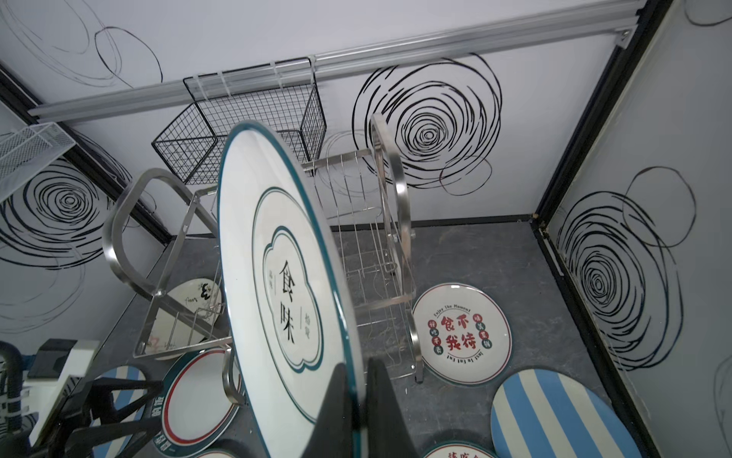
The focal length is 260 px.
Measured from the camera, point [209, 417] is 0.505 metres away.
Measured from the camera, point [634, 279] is 0.445 metres away.
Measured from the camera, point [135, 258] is 0.810 metres away.
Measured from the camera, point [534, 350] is 0.489 metres away.
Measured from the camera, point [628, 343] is 0.461 metres away.
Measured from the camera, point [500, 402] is 0.443 metres away.
